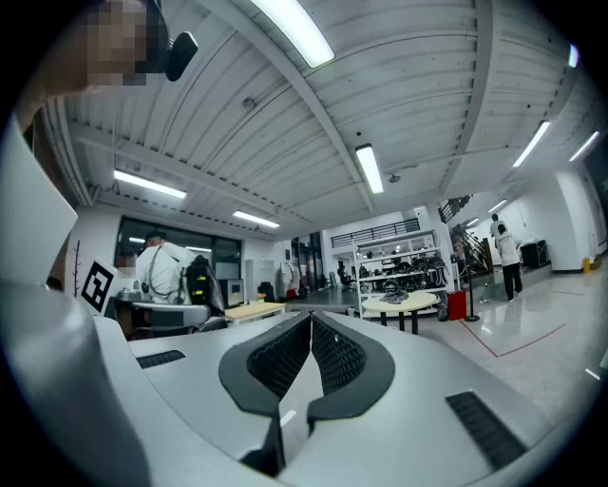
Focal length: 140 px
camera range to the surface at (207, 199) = 2.64 meters
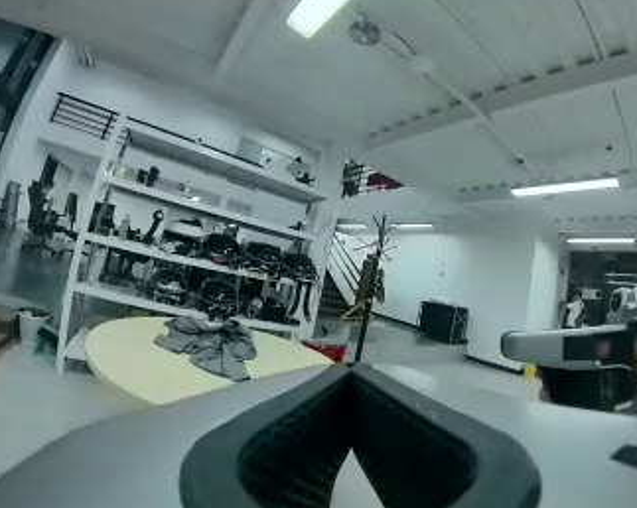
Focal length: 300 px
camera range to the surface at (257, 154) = 8.26 meters
